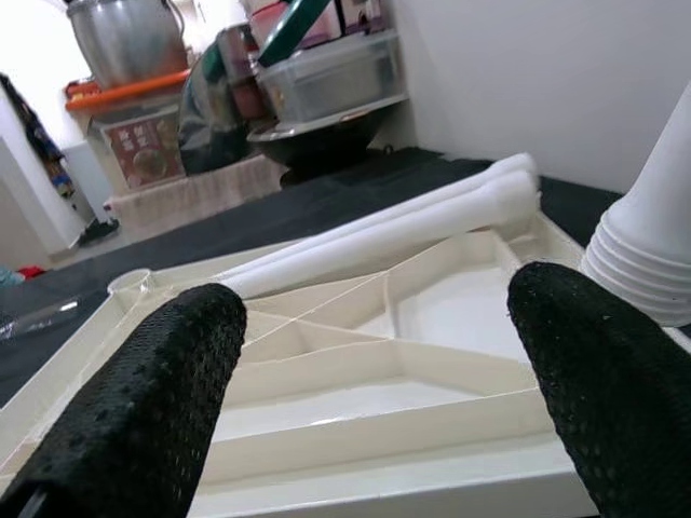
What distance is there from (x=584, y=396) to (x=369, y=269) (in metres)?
0.269

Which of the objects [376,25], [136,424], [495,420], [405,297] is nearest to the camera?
[136,424]

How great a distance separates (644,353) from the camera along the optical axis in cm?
6.6

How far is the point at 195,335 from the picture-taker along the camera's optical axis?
7.7cm

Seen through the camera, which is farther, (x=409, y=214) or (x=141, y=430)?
(x=409, y=214)

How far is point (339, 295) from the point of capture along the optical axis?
31.4 centimetres

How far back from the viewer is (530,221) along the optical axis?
1.070ft

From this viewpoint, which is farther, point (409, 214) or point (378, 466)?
point (409, 214)

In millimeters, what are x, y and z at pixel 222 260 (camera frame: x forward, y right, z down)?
(415, -119, 1)

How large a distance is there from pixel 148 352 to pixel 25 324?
535 mm

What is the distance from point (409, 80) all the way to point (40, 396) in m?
0.736

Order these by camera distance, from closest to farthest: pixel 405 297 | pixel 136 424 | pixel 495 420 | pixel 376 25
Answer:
1. pixel 136 424
2. pixel 495 420
3. pixel 405 297
4. pixel 376 25

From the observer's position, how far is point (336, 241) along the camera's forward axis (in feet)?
1.171

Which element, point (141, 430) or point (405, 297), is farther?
point (405, 297)

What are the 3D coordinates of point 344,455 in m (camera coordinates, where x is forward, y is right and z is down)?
(0.191, -0.002, 0.086)

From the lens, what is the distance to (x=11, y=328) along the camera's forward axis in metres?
0.487

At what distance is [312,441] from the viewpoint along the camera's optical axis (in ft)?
0.643

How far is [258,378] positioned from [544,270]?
0.642 ft

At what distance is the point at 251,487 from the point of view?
0.191 m

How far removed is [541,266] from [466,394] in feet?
0.466

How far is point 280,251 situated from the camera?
0.382 metres

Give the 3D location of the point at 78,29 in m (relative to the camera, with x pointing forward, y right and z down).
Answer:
(1.058, -0.657, -0.560)

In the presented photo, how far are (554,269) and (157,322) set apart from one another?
0.080 meters
